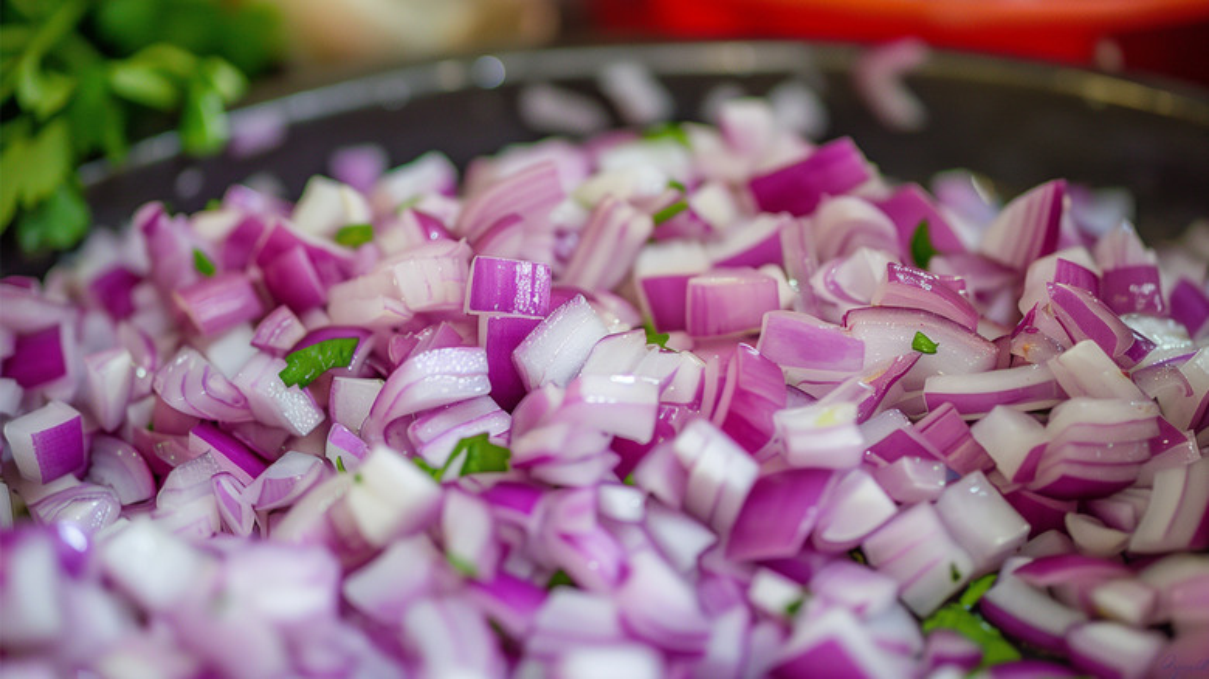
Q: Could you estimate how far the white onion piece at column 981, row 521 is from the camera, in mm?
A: 156mm
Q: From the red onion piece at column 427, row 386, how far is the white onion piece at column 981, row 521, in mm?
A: 68mm
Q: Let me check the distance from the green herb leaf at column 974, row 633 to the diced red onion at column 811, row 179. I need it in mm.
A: 79mm
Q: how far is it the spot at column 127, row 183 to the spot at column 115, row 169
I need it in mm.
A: 3mm
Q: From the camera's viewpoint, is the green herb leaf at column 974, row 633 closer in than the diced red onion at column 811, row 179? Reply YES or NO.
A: YES
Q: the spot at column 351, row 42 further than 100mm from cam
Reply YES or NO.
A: YES
